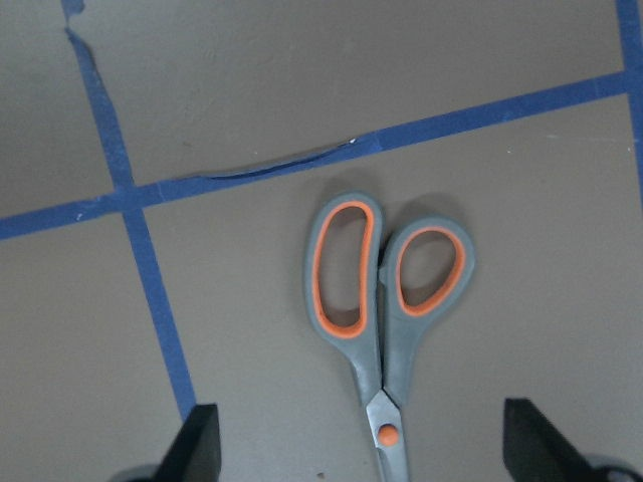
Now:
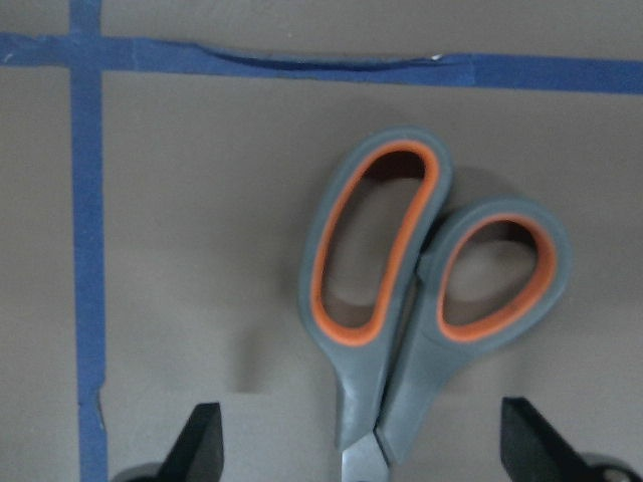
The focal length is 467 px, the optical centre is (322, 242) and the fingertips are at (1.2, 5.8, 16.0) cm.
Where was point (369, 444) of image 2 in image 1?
[381, 397]
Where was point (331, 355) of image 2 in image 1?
[340, 348]
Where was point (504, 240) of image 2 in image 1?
[430, 241]
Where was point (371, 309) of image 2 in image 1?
[358, 311]
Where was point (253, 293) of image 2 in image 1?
[280, 320]
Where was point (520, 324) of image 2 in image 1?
[454, 294]
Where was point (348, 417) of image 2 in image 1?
[362, 384]
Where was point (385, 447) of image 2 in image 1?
[392, 397]
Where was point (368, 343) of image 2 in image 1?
[361, 333]
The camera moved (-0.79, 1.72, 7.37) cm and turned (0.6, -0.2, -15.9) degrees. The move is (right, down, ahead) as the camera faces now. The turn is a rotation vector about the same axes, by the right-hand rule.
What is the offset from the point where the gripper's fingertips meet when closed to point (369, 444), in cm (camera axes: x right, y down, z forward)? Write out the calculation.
In image 1: (381, 397)
Lens distortion: small
Without the rotation = (381, 397) rotated by (-0.6, 0.2, 15.9) degrees = (337, 413)
Disparity in x = 337 - 369 = -32 px
Pixels from centre = 337 - 322 = 15 px
Depth = (focal length * move right - pixels from centre * move ahead) / disparity = (467 * (-0.79) - 15 * 7.37) / (-32) = (-368.93 - 110.55) / (-32) = -479.48 / (-32) = 15.0 cm
Right of the camera = (x - centre x) * depth / focal length = (369 - 322) * 15.0 / 467 = 1.5 cm
Down from the camera = (y - centre y) * depth / focal length = (444 - 242) * 15.0 / 467 = 6.5 cm
From the fingertips = (right, down, depth) - fingertips = (1.5, 6.5, 15.0) - (1.2, 5.8, 16.0) = (0.3, 0.7, -1.0) cm
Between the fingers? yes
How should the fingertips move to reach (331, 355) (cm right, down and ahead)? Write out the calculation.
In image 1: (340, 348)
Lens distortion: small
Without the rotation = (340, 348) rotated by (-0.6, 0.2, 15.9) degrees = (311, 354)
Disparity in x = 311 - 331 = -20 px
Pixels from centre = 311 - 322 = -11 px
Depth = (focal length * move right - pixels from centre * move ahead) / disparity = (467 * (-0.79) - (-11) * 7.37) / (-20) = (-368.93 - (-81.07)) / (-20) = -287.86 / (-20) = 14.4 cm
Right of the camera = (x - centre x) * depth / focal length = (331 - 322) * 14.4 / 467 = 0.3 cm
Down from the camera = (y - centre y) * depth / focal length = (355 - 242) * 14.4 / 467 = 3.5 cm
From the fingertips = (right, down, depth) - fingertips = (0.3, 3.5, 14.4) - (1.2, 5.8, 16.0) = (-0.9, -2.3, -1.6) cm
Between the fingers? no
